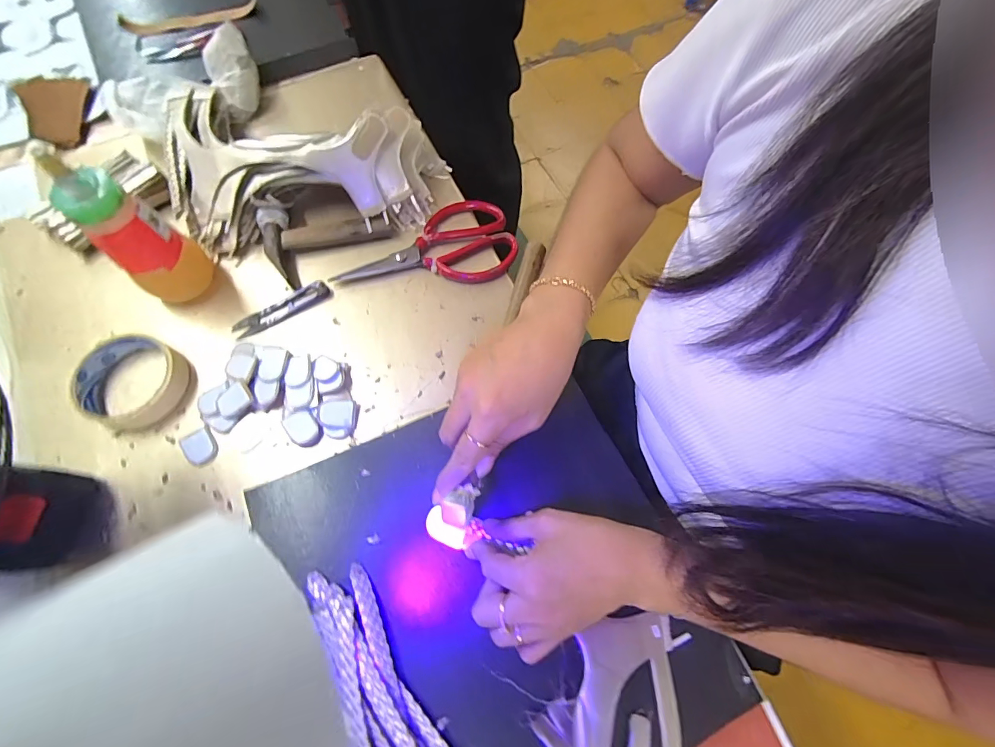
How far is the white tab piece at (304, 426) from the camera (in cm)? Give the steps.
Edges: (293, 410), (310, 447)
Real size ≈ 3.6 cm
Apparent size = √((310 - 293)² + (447 - 410)²) = 41 px
Focal length ≈ 430 px
Depth = focal length · real size / apparent size = 430 · 3.6 / 41 = 37.8 cm
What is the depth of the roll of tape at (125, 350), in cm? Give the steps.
Edges: (70, 383), (194, 382)
Real size ≈ 11.4 cm
Apparent size = √((194 - 70)² + (383 - 382)²) = 124 px
Depth = focal length · real size / apparent size = 430 · 11.4 / 124 = 39.5 cm
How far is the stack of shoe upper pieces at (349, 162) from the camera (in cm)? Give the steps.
Edges: (165, 147), (447, 171)
Real size ≈ 30.7 cm
Apparent size = √((447 - 165)² + (171 - 147)²) = 283 px
Depth = focal length · real size / apparent size = 430 · 30.7 / 283 = 46.6 cm
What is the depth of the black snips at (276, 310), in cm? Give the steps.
Edges: (235, 333), (328, 286)
Real size ≈ 10.6 cm
Apparent size = √((328 - 235)² + (333 - 286)²) = 104 px
Depth = focal length · real size / apparent size = 430 · 10.6 / 104 = 43.8 cm
